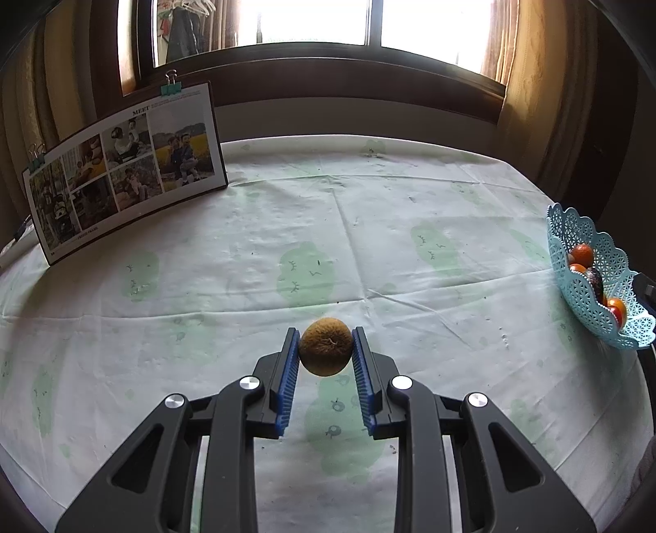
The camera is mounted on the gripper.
> How distant is the brown kiwi at pixel [325, 350] from the clipped photo board at pixel [123, 164]?
30.6 cm
> Looking at this photo, what's the depth of the brown kiwi at pixel [325, 350]?
10.7 cm
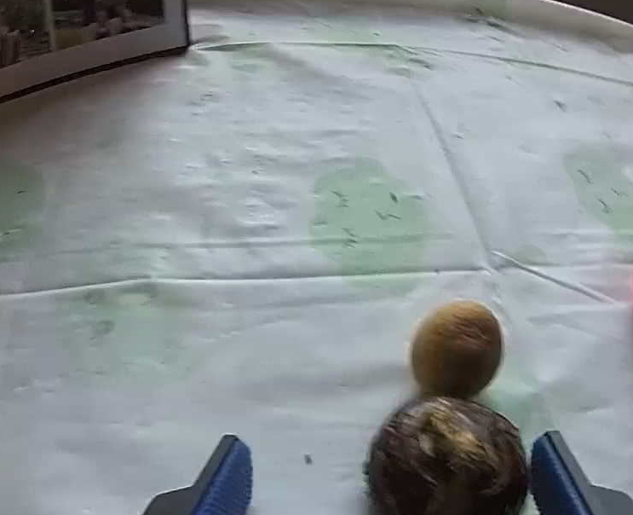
> How distant is the tan kiwi-like fruit at pixel [457, 347] from the dark brown round fruit at pixel [447, 480]?
3.9 cm
> Looking at this photo, what's the depth of the dark brown round fruit at pixel [447, 480]?
10.2 cm
